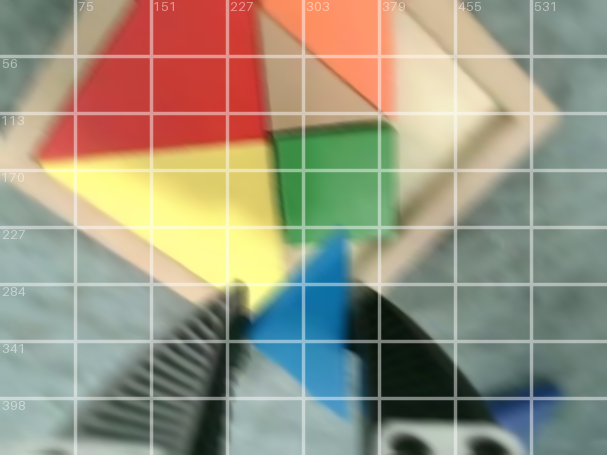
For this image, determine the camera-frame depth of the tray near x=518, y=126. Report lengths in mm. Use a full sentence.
Relative to the camera, the tray near x=518, y=126 sits at a depth of 135 mm.

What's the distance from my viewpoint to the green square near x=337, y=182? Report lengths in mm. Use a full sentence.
Relative to the camera, the green square near x=337, y=182 sits at a depth of 135 mm.

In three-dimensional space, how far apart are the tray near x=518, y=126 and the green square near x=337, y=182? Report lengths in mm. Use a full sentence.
A string stretched from the tray near x=518, y=126 to the green square near x=337, y=182 would measure 52 mm.

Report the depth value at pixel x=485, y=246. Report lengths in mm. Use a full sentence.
The estimated depth of pixel x=485, y=246 from the camera is 159 mm.

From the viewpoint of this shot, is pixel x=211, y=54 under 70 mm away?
Nope

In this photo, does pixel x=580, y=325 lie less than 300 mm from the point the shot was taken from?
Yep

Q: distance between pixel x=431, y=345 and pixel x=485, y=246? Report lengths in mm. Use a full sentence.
Pixel x=431, y=345 and pixel x=485, y=246 are 70 mm apart.

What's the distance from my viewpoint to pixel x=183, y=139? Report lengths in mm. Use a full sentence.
In this image, the depth of pixel x=183, y=139 is roughly 125 mm.

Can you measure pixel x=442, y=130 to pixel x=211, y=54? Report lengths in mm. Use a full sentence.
The direct distance between pixel x=442, y=130 and pixel x=211, y=54 works out to 65 mm.

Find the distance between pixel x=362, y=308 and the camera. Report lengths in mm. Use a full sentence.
The estimated depth of pixel x=362, y=308 from the camera is 111 mm.

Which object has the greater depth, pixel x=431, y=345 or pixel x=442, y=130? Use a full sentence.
Given pixel x=431, y=345 and pixel x=442, y=130, the farther one from the lens is pixel x=442, y=130.

